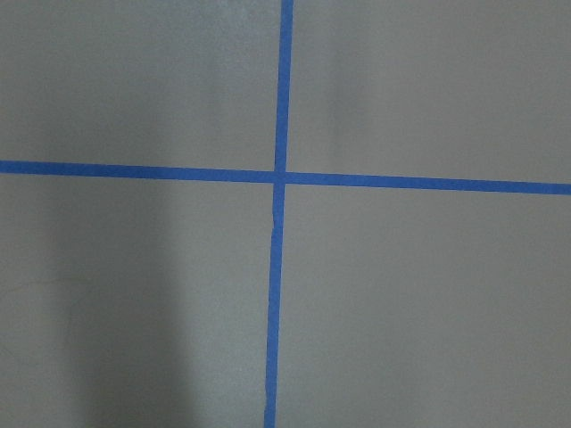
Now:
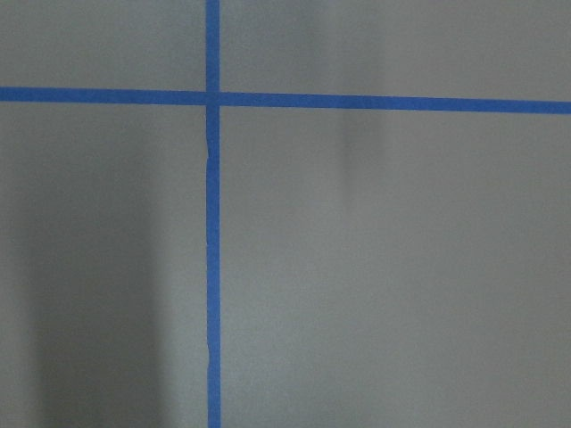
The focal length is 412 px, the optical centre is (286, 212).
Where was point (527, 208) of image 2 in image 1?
[547, 276]
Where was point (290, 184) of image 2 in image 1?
[343, 252]
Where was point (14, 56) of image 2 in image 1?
[111, 138]
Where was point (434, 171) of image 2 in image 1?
[468, 243]
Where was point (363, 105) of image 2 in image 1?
[408, 185]
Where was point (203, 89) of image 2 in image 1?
[272, 169]
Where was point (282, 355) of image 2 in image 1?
[330, 401]
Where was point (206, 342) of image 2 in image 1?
[264, 389]
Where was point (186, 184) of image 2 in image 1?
[253, 250]
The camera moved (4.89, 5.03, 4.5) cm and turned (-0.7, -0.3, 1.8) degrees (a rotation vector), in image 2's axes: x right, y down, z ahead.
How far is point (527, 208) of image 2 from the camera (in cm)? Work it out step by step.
Match in image 1: (547, 276)
Lens distortion: small
With the camera's turn undone = (547, 276) rotated by (0.7, 0.3, -1.8) degrees = (551, 263)
Parallax in y = 263 - 208 = 55 px
Pixels from centre = 263 - 212 = 51 px
Depth = (focal length * move down - pixels from centre * move ahead) / parallax = (412 * 5.03 - 51 * 4.5) / 55 = (2072.36 - 229.5) / 55 = 1842.86 / 55 = 33.5 cm
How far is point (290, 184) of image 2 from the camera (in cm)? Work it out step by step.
Match in image 1: (343, 252)
Lens distortion: small
With the camera's turn undone = (343, 252) rotated by (0.7, 0.3, -1.8) degrees = (346, 245)
Parallax in y = 245 - 184 = 61 px
Pixels from centre = 245 - 212 = 33 px
Depth = (focal length * move down - pixels from centre * move ahead) / parallax = (412 * 5.03 - 33 * 4.5) / 61 = (2072.36 - 148.5) / 61 = 1923.86 / 61 = 31.5 cm
